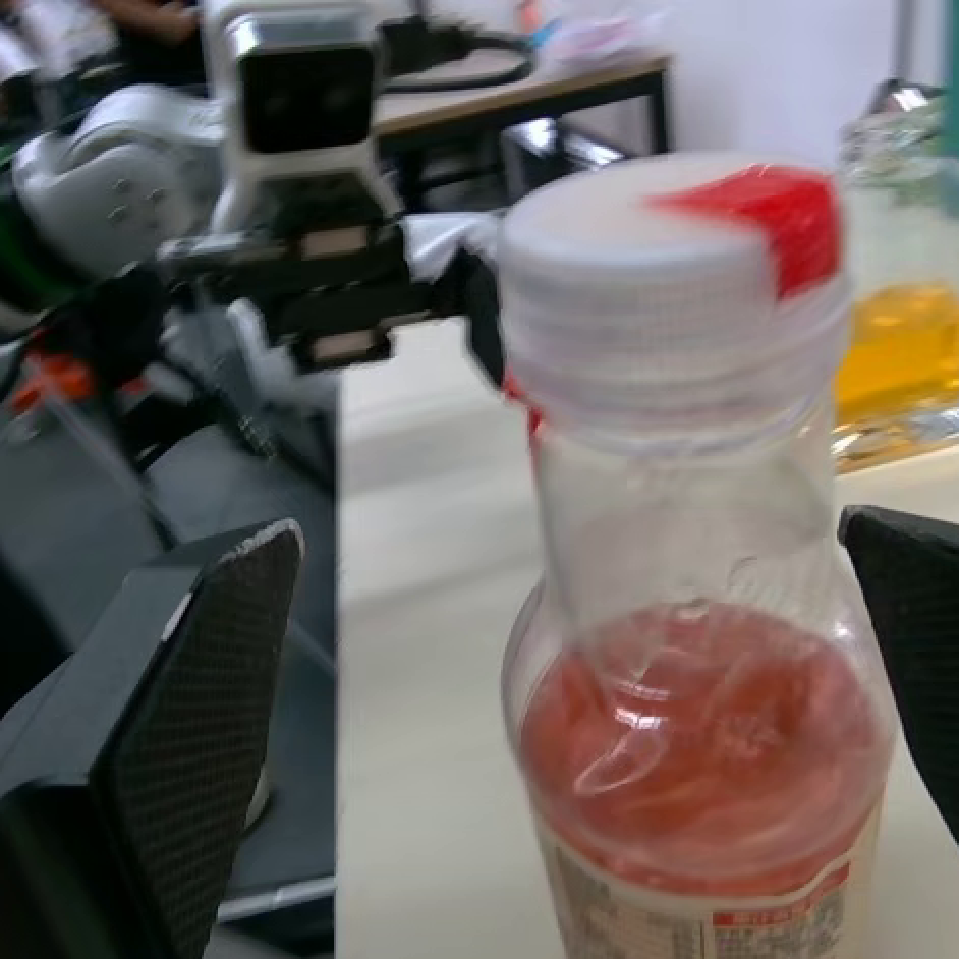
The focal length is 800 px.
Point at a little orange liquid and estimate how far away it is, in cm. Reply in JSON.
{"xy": [725, 772], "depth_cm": 11.6}
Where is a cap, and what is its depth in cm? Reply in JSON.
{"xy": [674, 290], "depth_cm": 7.9}
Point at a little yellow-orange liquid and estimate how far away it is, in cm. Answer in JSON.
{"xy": [911, 361], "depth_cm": 34.7}
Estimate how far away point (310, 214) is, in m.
0.25
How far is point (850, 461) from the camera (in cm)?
36.3
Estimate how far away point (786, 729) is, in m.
0.12
